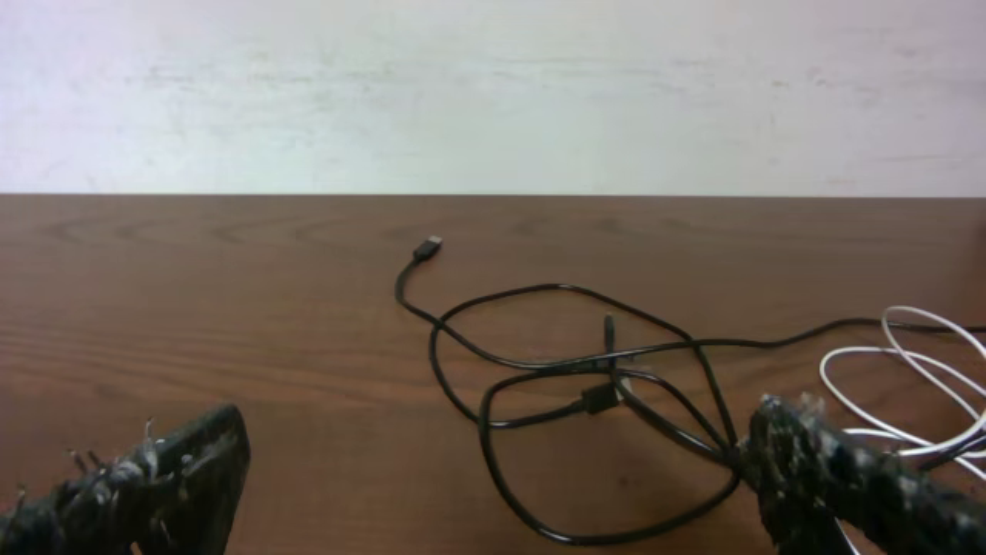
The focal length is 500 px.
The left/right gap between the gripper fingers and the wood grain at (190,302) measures 260 mm to the left.
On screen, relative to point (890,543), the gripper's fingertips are higher.
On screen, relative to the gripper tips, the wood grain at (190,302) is higher.
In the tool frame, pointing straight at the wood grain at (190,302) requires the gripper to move down.
